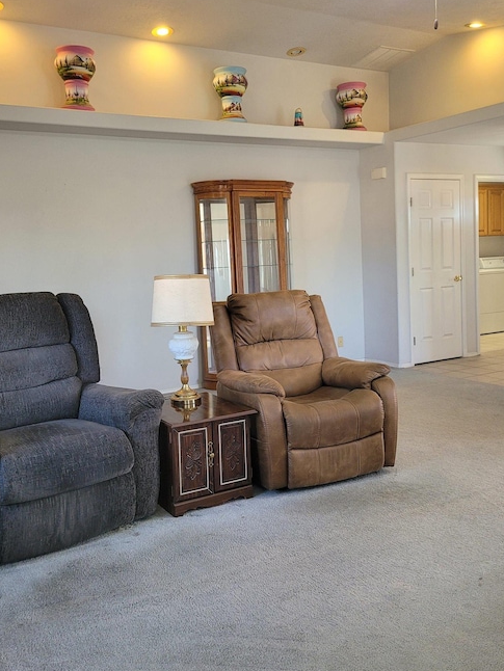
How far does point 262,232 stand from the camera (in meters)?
5.89

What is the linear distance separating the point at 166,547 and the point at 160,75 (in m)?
4.17

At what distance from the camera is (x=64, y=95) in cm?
501

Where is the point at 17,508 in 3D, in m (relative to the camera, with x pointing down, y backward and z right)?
(0.71, -2.65, -0.96)

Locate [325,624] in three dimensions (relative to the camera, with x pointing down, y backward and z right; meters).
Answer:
(0.97, -2.20, 0.25)

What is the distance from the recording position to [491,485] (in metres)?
3.39

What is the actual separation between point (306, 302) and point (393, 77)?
371cm

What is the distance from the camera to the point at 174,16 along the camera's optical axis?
493 centimetres

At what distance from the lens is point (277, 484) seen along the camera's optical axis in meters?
3.36

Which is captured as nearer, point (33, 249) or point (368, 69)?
point (33, 249)

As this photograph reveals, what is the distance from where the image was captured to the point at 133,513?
2996 millimetres

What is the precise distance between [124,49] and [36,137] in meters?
1.10

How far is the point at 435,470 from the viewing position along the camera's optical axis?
3.66 metres

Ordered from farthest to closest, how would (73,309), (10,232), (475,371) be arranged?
(475,371) → (10,232) → (73,309)

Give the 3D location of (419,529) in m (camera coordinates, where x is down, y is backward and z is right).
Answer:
(0.86, -2.91, 0.75)

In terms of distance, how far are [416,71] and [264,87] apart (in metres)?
1.61

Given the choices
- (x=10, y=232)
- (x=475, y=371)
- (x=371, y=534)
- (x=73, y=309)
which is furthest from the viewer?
(x=475, y=371)

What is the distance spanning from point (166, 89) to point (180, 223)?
3.88ft

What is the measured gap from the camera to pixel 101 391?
326 centimetres

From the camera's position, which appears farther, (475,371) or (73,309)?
(475,371)

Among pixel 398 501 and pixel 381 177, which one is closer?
pixel 398 501

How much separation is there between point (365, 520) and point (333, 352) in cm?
134

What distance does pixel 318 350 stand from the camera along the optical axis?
13.4 feet
